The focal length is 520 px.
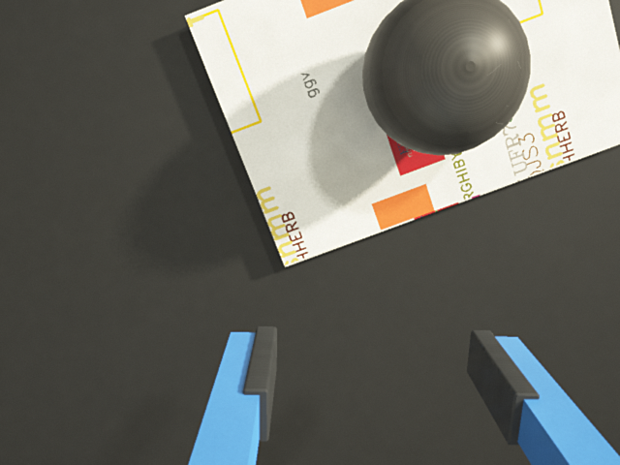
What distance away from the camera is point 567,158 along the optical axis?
259 mm

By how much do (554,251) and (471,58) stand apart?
5.59 inches

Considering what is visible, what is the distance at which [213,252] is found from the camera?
0.274m

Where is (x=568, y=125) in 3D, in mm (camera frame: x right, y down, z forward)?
(126, -52, 255)

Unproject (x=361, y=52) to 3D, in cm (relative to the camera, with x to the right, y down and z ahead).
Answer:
(2.4, -8.4, 24.5)

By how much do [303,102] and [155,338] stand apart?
0.487ft

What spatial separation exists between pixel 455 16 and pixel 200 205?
0.150m

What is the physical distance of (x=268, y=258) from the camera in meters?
0.275

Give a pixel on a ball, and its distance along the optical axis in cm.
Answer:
(446, 73), 18.4 cm

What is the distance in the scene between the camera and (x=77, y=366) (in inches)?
11.22

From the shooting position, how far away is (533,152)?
258mm

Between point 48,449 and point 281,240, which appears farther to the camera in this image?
point 48,449

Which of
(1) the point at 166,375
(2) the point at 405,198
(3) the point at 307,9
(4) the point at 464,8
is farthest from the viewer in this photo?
(1) the point at 166,375

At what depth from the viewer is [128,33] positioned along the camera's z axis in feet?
0.817

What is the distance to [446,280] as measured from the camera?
0.281 metres

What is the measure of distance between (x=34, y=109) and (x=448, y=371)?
0.841 feet

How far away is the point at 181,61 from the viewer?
252mm

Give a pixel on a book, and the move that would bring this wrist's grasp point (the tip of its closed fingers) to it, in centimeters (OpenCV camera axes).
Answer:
(334, 139), offset (-0.9, -8.4, 8.2)
